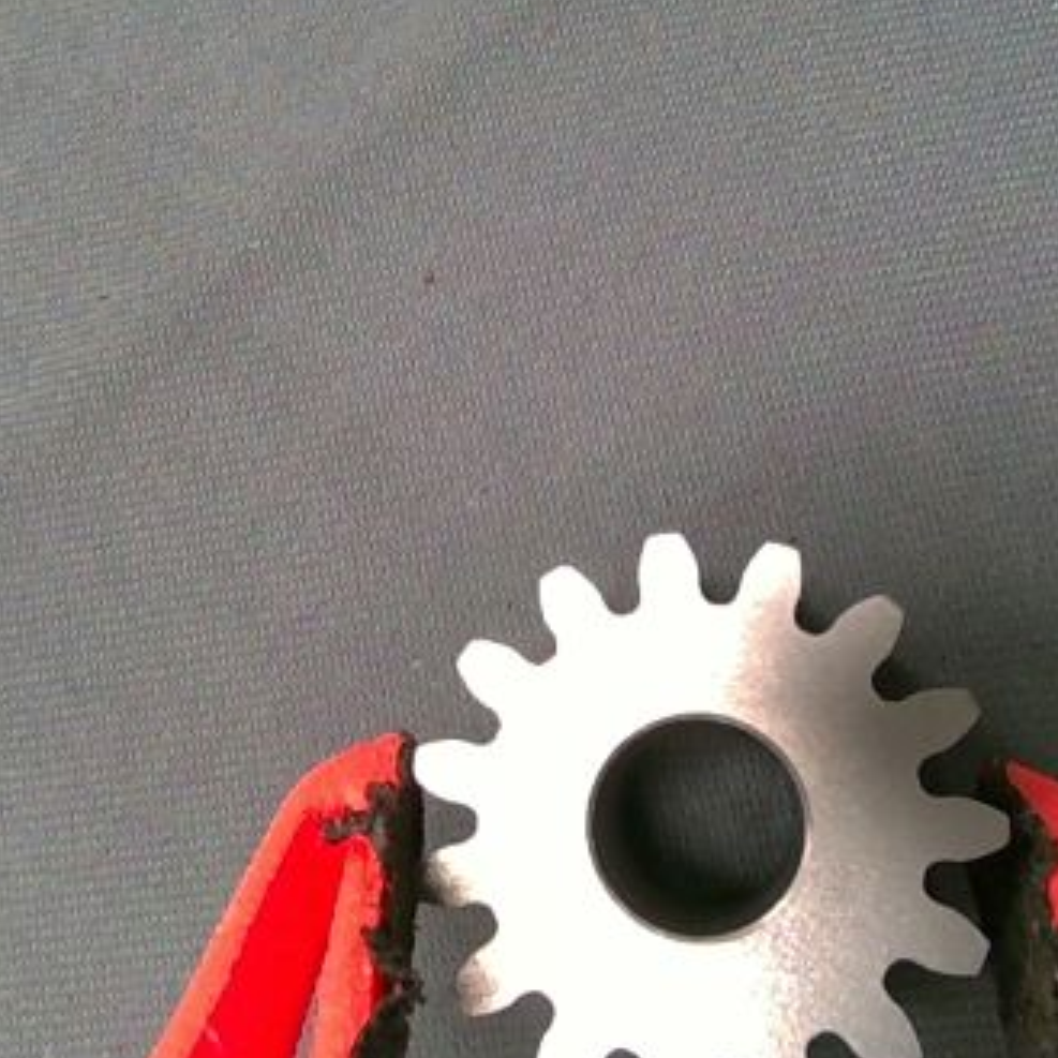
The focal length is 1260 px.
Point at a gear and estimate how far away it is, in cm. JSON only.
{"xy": [731, 998], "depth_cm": 8.5}
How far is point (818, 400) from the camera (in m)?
0.112
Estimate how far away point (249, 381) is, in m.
0.122
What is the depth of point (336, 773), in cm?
9.0
